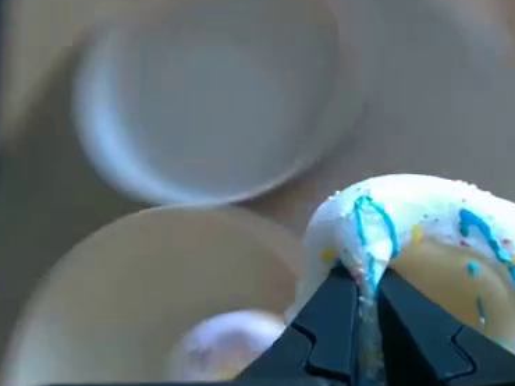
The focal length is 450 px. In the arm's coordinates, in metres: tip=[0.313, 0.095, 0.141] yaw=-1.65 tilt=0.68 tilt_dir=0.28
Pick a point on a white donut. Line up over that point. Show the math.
White donut: at (423, 219)
Where the gripper would land: (417, 315)
Error right in the picture ~ 0.014 m
Error up in the picture ~ 0.014 m
Picture right, in the arm's axes = (cos(yaw), sin(yaw)) = (cos(-1.65), sin(-1.65)) = (-0.079, -0.997)
Picture up, in the arm's axes = (-sin(yaw), cos(yaw)) = (0.997, -0.079)
Move = error right * picture right + error up * picture up = 0.014 * (-0.079, -0.997) + 0.014 * (0.997, -0.079) = (0.013, -0.015) m
Target = tip + move = (0.313, 0.095) + (0.013, -0.015) = (0.326, 0.080) m
Length of the move = sqrt(0.013**2 + (-0.015)**2) = 0.01985 m
Lined up already (within 0.02 m)? 0.01985 < 0.02, so yes
